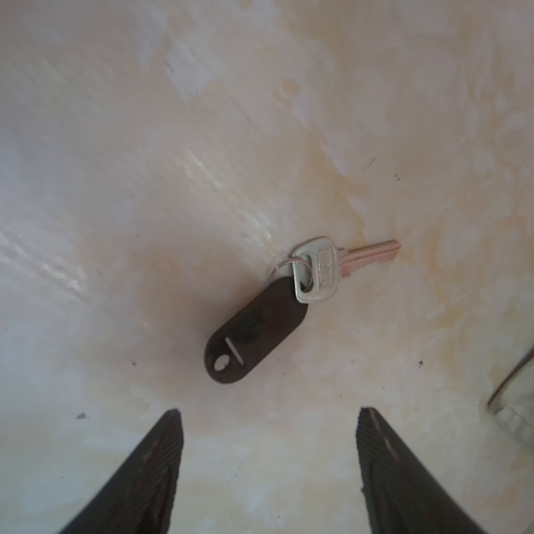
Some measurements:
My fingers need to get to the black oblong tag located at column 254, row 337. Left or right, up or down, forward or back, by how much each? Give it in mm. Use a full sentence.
From the current fingertip position, the black oblong tag located at column 254, row 337 is reached by moving 4 millimeters left, 9 millimeters up and 28 millimeters forward.

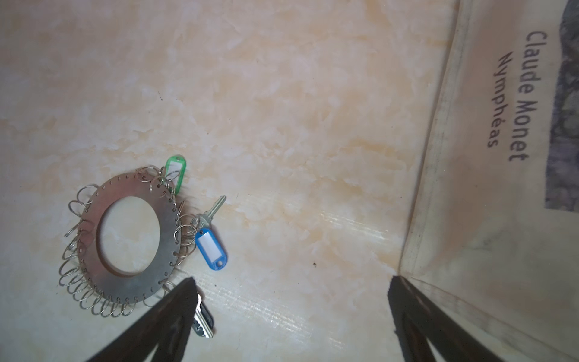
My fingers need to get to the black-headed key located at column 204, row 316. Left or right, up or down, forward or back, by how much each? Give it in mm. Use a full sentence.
From the current fingertip position, the black-headed key located at column 204, row 316 is reached by moving 97 millimeters left, 147 millimeters down and 73 millimeters forward.

